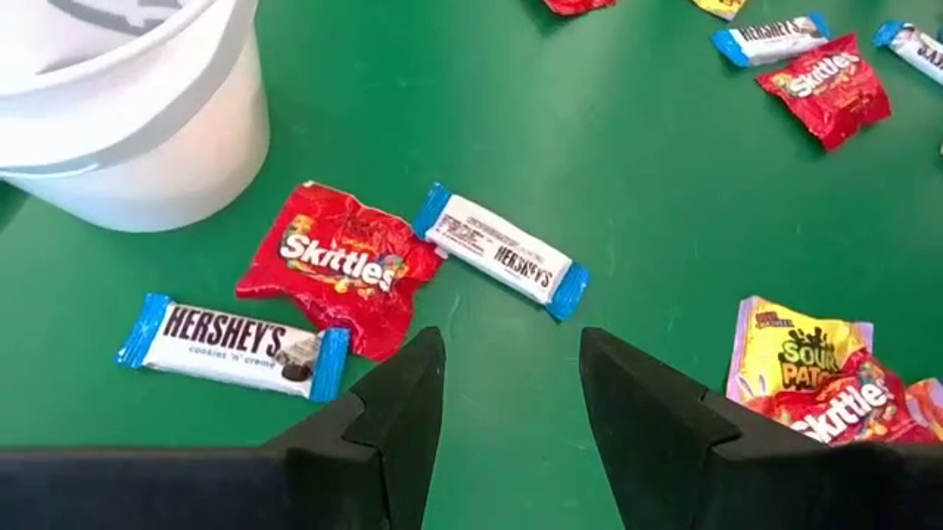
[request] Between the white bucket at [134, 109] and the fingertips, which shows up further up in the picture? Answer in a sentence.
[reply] The white bucket at [134, 109] is further up in the picture.
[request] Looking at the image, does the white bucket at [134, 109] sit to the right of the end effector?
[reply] No
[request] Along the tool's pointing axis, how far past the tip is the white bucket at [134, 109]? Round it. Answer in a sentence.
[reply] In the pointing direction, the distance still to close between the jaws and the white bucket at [134, 109] is 6 cm.
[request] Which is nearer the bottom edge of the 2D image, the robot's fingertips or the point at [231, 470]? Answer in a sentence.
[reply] The point at [231, 470] is nearer the bottom of the 2D image than the robot's fingertips.
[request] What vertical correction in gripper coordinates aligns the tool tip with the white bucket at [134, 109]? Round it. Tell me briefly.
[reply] You'd move 5 cm up.
